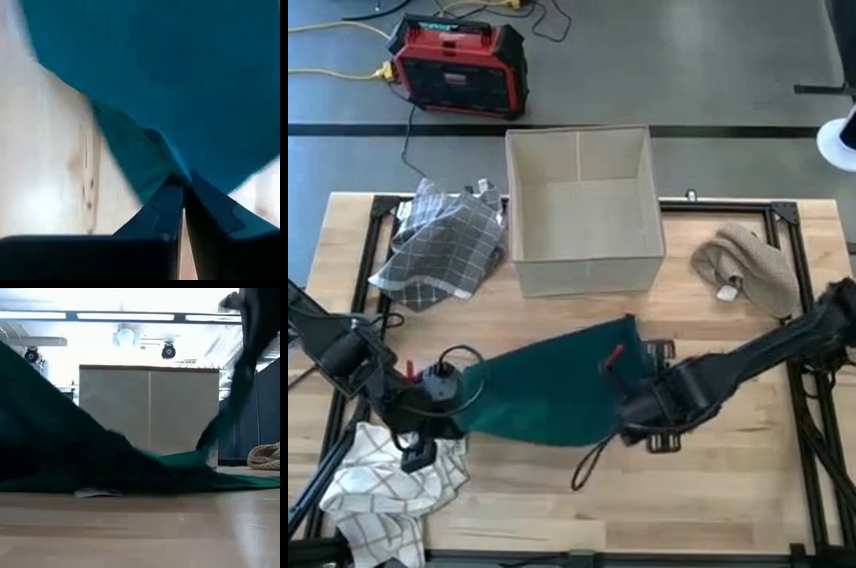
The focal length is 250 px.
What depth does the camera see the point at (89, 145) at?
~0.229 metres
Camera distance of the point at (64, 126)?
~0.222 metres
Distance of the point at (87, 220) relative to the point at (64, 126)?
~0.089 metres
